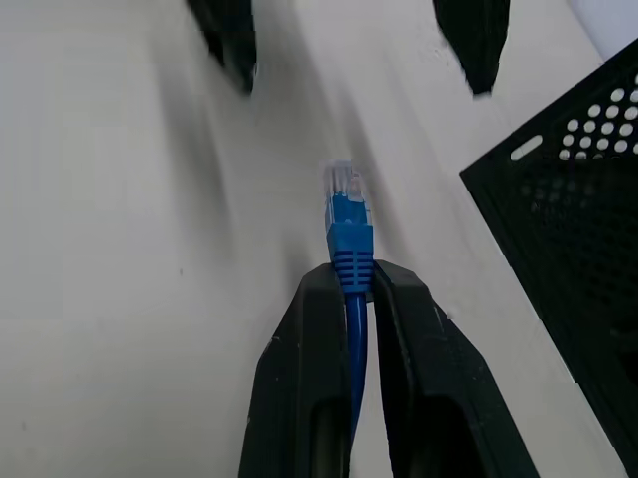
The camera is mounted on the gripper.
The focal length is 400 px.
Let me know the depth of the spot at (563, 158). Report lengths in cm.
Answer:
19.2 cm
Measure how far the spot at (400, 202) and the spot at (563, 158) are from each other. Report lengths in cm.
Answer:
8.1 cm
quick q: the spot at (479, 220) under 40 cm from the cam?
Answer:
yes
